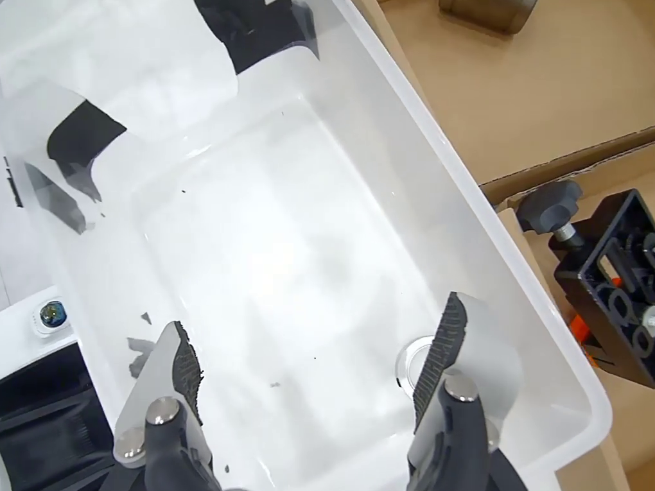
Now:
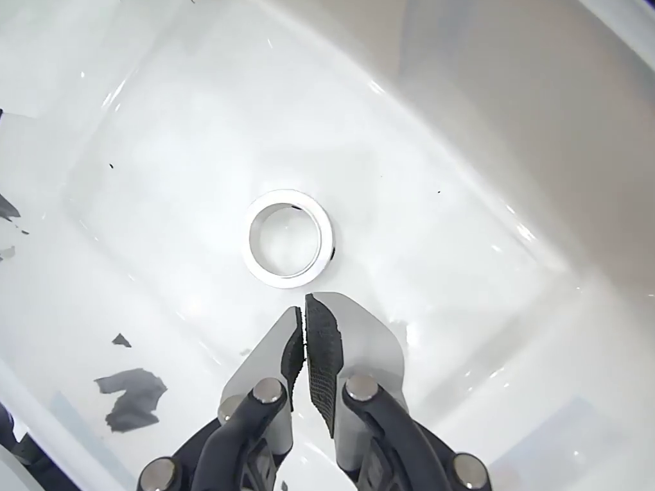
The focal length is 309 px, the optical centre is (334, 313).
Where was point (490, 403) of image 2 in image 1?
hidden
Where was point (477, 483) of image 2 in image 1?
on the gripper
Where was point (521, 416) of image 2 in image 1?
hidden
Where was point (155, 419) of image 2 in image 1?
hidden
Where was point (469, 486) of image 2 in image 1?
on the gripper
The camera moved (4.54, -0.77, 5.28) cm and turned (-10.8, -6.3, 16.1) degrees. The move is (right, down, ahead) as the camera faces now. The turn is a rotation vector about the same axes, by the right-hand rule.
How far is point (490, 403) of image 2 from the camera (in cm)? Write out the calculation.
Match in image 1: hidden, so can't triangulate
Estimated depth: about 16.8 cm
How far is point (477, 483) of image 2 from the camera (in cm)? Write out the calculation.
Match in image 1: it moves with the camera, so can't triangulate
Estimated depth: about 6.8 cm
